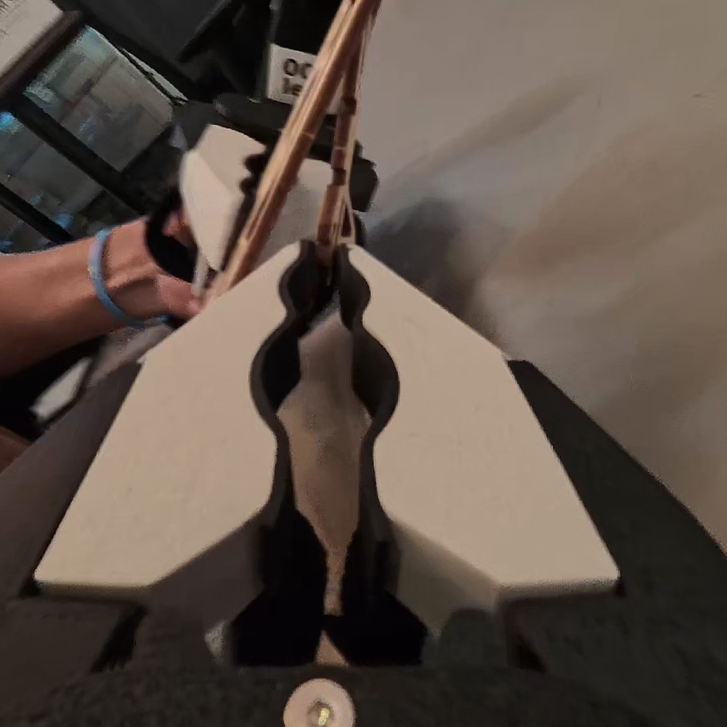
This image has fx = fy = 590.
closer to camera (the point at column 3, row 239 vs the point at column 642, row 572):
point at column 642, row 572
lens-to-point at column 548, row 258 distance (cm):
23
sensor-to-point at column 127, row 388 distance (cm):
9
depth to the point at column 496, row 120 (cm):
31
estimated depth of the point at column 26, row 208 (cm):
133
depth at the point at column 346, row 635 (cm):
19
spatial distance the point at column 127, row 388 to the point at column 642, row 572 (cm):
7
